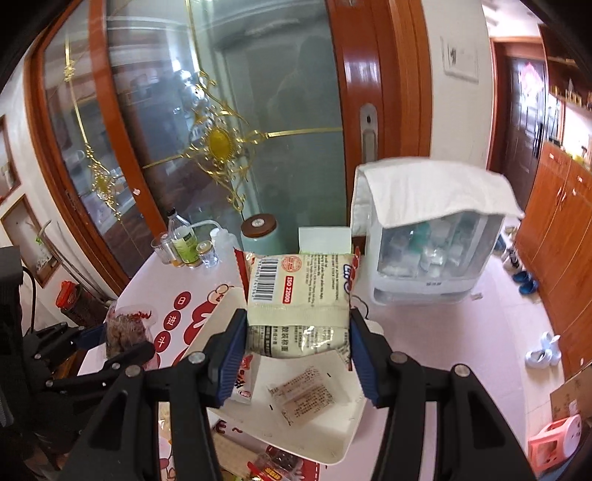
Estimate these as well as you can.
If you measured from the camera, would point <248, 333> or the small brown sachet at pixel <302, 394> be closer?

point <248, 333>

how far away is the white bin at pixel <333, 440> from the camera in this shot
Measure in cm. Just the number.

26.8

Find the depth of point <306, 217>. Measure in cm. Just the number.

58.3

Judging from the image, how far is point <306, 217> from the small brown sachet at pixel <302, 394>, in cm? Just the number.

42.0

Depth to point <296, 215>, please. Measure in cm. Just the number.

58.3

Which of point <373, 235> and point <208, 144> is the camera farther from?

point <208, 144>

